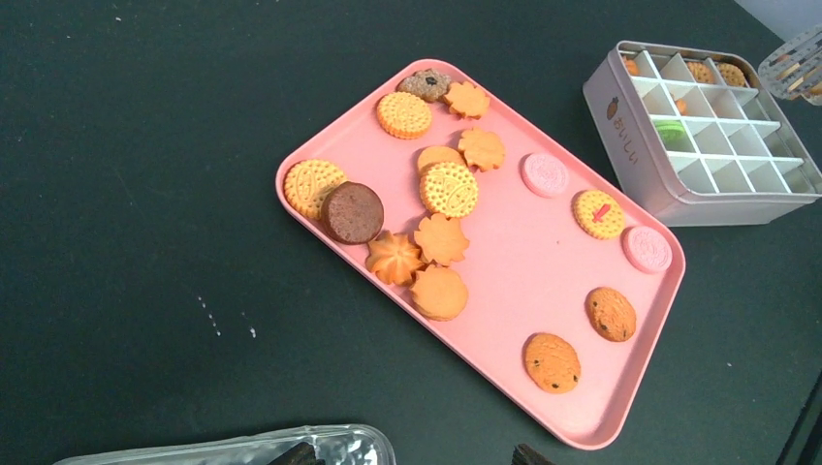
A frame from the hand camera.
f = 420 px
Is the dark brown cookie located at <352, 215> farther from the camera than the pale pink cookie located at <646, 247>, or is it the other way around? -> the pale pink cookie
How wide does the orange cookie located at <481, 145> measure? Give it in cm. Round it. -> about 4 centimeters
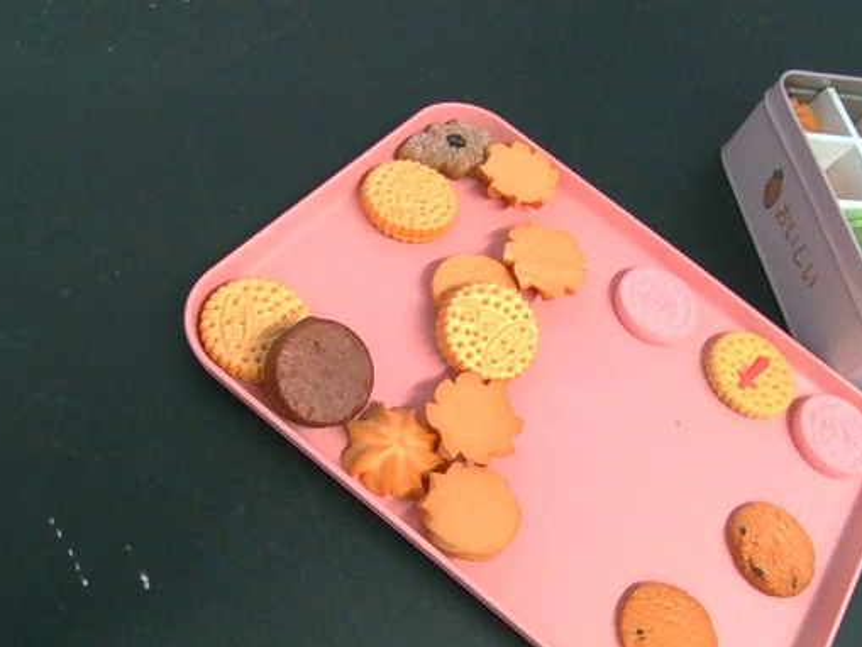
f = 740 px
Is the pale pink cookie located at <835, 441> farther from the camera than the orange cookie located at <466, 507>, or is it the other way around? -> the pale pink cookie
